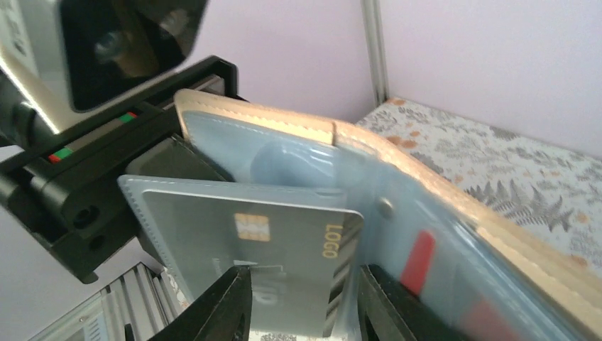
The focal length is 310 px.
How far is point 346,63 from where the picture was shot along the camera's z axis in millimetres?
740

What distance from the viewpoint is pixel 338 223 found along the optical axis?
0.08 metres

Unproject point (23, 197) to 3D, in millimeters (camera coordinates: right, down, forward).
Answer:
(-81, 7, 88)

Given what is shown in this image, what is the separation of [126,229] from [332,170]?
0.09m

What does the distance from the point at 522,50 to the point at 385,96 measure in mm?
359

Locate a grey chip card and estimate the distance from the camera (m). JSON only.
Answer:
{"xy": [284, 235], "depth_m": 0.086}

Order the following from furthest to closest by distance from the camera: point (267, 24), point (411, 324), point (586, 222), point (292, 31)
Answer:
point (292, 31)
point (267, 24)
point (586, 222)
point (411, 324)

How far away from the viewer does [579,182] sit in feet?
1.65

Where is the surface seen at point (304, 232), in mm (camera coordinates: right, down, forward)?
(1, 16, 84)

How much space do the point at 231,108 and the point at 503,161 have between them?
629 millimetres

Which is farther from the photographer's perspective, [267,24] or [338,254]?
[267,24]

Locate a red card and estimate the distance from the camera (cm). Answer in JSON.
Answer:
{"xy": [419, 259], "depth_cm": 7.5}

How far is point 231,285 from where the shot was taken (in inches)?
3.15

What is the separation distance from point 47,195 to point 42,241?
2.3 centimetres

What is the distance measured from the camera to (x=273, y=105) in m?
0.67

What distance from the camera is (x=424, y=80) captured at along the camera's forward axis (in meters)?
0.72

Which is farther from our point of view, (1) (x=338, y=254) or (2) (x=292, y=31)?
(2) (x=292, y=31)

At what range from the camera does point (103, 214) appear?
10.0cm

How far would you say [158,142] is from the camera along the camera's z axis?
0.10 meters
